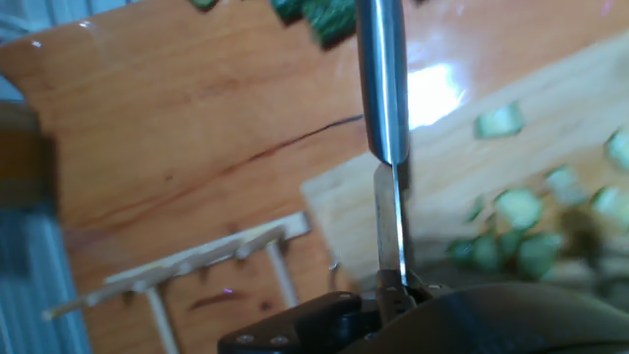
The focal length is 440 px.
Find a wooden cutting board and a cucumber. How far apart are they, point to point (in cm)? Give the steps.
Wooden cutting board: at (573, 96), depth: about 34.2 cm
Cucumber: at (518, 205), depth: about 34.7 cm
Offset in the image plane: about 9.2 cm
Depth offset = 34.7 - 34.2 = 0.5 cm
Distance = sqrt(offset in the image plane^2 + depth offset^2) = sqrt(9.2^2 + 0.5^2) = 9.2 cm
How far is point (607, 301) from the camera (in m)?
0.34
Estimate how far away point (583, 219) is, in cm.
34.2
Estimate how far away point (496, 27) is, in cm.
37.0
